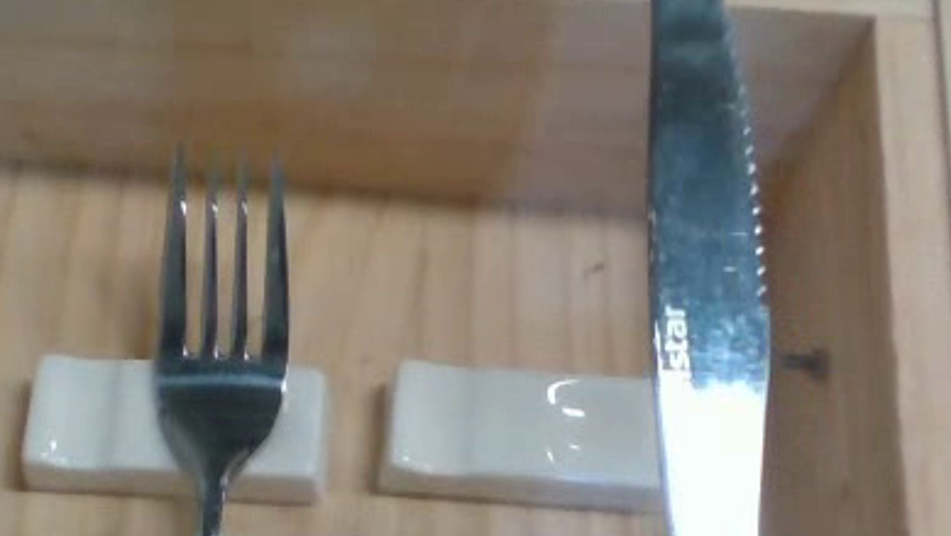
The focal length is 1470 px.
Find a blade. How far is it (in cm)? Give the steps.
Location: (705, 253)
Opposite edges: (654, 327), (767, 320)
Size in pixels = √((767 − 654)² + (327 − 320)²) = 113 px
Real size ≈ 1.3 cm
Depth = focal length × real size / size in pixels = 1470 × 1.3 / 113 = 16.9 cm
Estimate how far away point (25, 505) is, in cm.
37.7
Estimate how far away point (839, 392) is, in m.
0.349
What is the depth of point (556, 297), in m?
0.411
